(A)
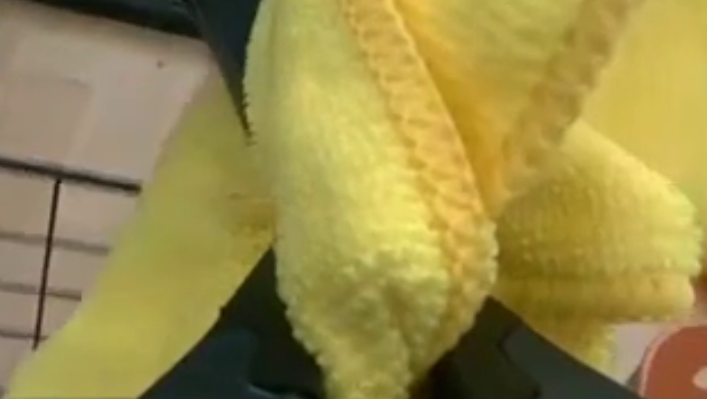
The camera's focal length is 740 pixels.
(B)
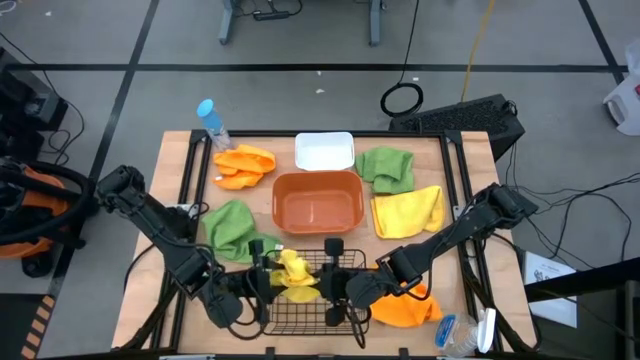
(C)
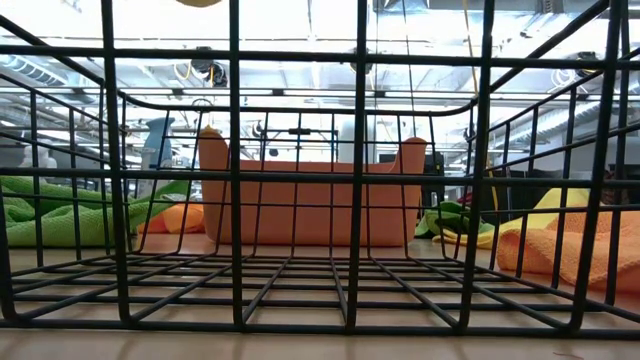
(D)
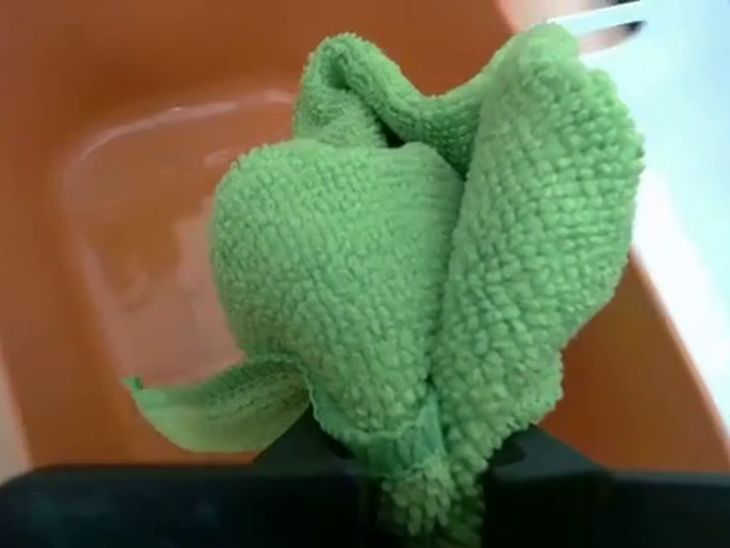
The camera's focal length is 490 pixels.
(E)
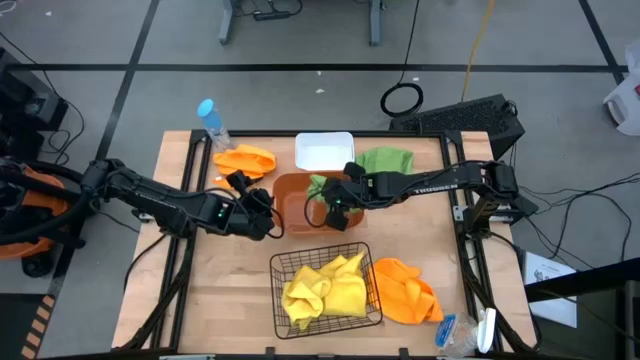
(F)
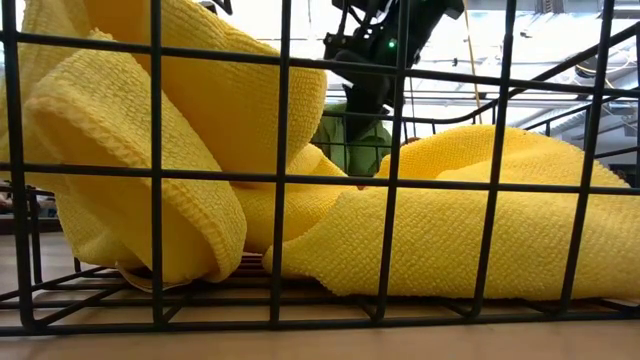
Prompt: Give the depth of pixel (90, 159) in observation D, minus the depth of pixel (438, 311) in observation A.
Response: 158 millimeters

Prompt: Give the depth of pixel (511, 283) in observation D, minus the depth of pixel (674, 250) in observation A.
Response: -30 millimeters

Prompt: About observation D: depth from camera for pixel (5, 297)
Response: About 158 millimeters

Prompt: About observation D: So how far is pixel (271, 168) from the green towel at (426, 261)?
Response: About 31 millimeters

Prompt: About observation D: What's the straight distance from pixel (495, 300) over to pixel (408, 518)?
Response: About 33 millimeters

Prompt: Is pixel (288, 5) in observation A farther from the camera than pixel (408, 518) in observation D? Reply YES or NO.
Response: YES

